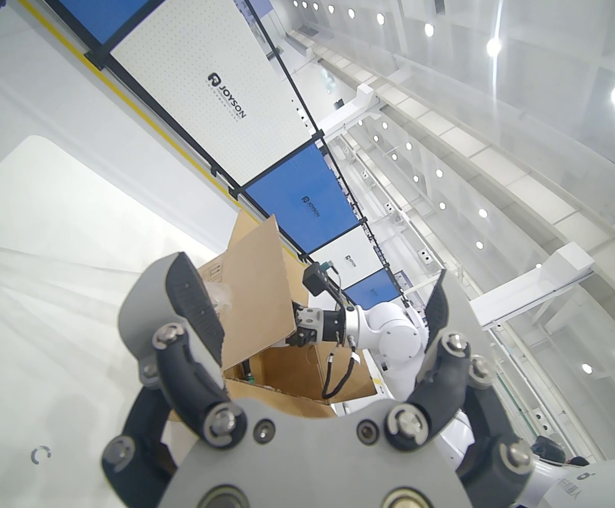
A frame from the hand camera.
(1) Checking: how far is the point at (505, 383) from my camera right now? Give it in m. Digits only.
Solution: 7.830
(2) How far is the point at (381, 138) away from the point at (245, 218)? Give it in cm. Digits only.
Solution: 1237.6
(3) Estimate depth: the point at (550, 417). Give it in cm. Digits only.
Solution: 703.7
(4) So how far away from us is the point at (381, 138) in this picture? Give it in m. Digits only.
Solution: 11.173
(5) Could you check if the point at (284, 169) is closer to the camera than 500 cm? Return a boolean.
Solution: true
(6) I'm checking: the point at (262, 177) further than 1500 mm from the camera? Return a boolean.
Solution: true
